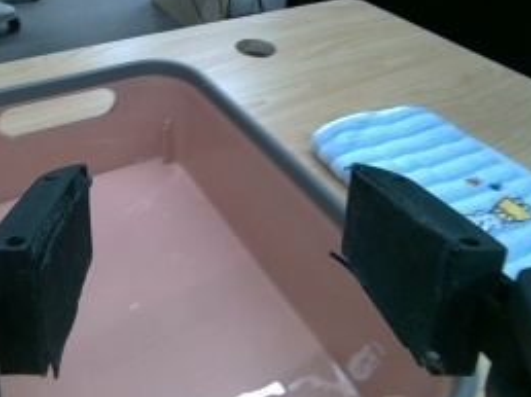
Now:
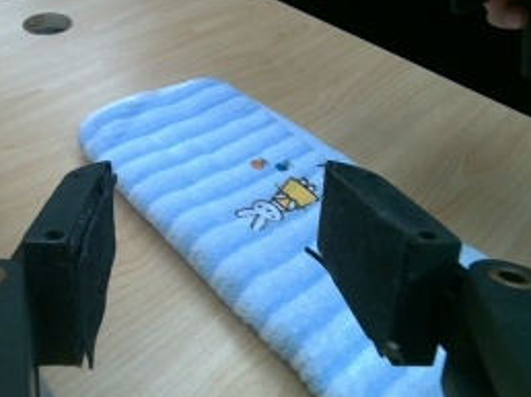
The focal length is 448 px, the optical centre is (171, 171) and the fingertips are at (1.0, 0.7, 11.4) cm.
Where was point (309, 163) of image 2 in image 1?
[521, 187]
